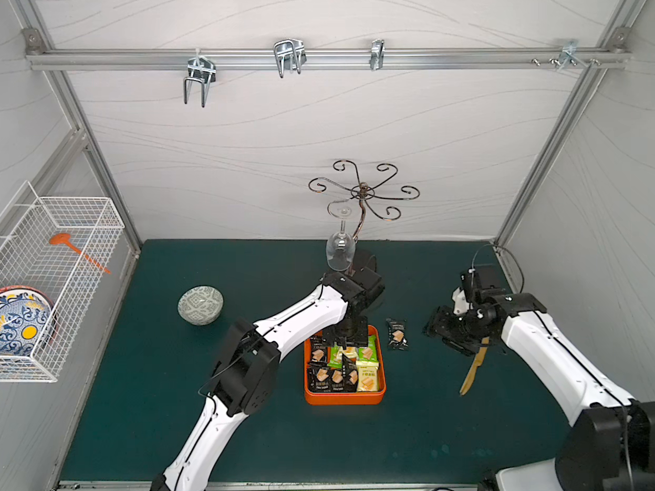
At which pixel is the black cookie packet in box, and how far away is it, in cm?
(319, 376), 90.7 cm
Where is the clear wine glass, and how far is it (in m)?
(339, 251), 0.914 m
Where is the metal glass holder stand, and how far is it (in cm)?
(356, 280), 78.9 cm
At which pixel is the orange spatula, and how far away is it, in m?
(62, 239), 0.792 m
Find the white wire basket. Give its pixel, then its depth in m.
(32, 288), 0.612 m
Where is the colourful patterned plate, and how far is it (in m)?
(30, 327), 0.637 m
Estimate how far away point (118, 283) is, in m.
1.185
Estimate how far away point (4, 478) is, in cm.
71.2
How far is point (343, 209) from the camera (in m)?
0.835
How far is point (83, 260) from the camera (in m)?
0.677
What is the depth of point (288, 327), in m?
0.615
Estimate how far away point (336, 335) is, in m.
0.838
